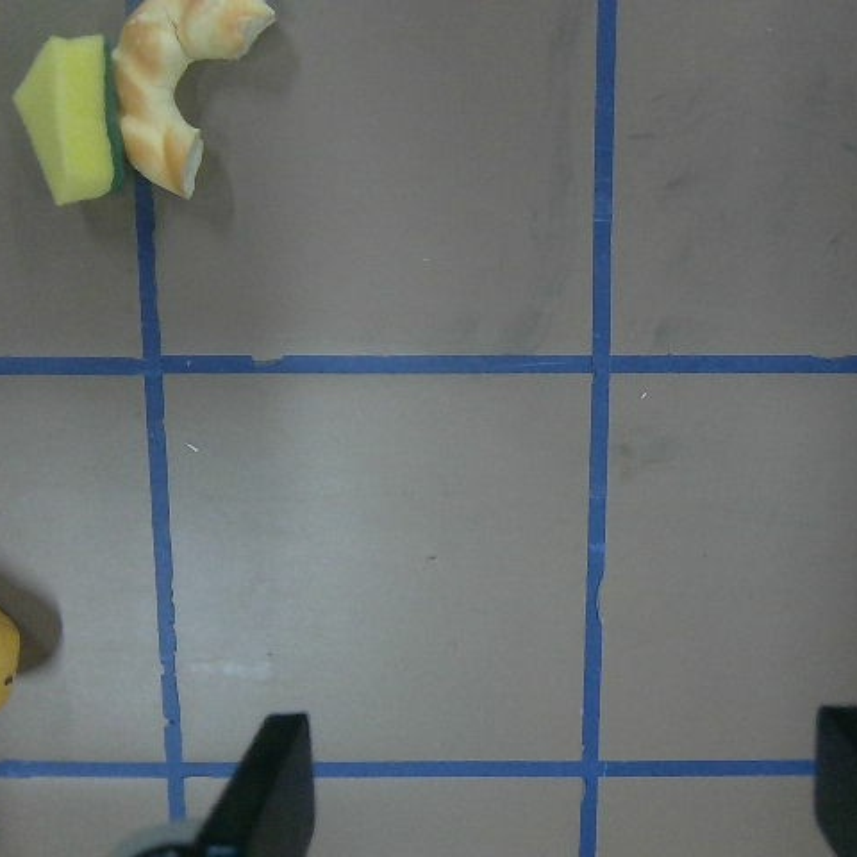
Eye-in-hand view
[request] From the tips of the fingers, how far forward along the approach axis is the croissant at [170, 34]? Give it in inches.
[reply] 10.3 in.
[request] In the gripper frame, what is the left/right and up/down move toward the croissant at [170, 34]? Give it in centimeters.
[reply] Left: 17.2 cm; up: 22.7 cm.
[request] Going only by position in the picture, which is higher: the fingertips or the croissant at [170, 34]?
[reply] The croissant at [170, 34].
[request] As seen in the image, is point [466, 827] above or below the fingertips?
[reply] Below.
